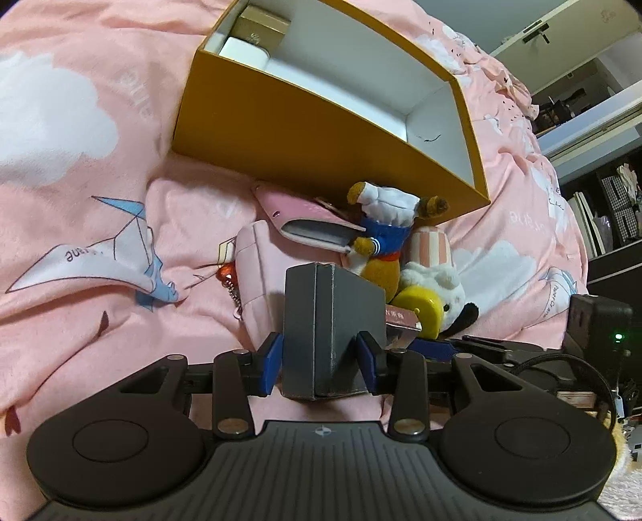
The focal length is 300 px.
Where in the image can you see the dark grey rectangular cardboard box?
[327,320]

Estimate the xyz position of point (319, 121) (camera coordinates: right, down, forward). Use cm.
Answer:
(-0.2, -10.4, 19.8)

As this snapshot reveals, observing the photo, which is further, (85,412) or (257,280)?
(257,280)

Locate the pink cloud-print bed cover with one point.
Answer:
(72, 168)

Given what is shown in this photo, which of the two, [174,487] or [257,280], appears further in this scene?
[257,280]

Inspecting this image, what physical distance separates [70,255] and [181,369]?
0.08 m

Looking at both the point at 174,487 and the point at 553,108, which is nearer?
the point at 174,487

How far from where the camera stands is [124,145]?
145 millimetres

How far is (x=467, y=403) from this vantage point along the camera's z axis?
0.213ft

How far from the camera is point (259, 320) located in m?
0.20

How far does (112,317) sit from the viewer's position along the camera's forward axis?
0.390 ft

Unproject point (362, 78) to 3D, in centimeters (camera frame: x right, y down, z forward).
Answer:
(5.9, -27.1, 37.0)

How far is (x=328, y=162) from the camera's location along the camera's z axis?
24.5 centimetres

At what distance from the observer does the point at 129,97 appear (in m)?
0.16

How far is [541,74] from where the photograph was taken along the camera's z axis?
1534 mm

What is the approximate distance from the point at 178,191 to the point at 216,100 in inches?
3.30

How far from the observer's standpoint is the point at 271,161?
24.7 centimetres

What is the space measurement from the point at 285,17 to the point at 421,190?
275 mm

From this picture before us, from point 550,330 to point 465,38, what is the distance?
4.156ft
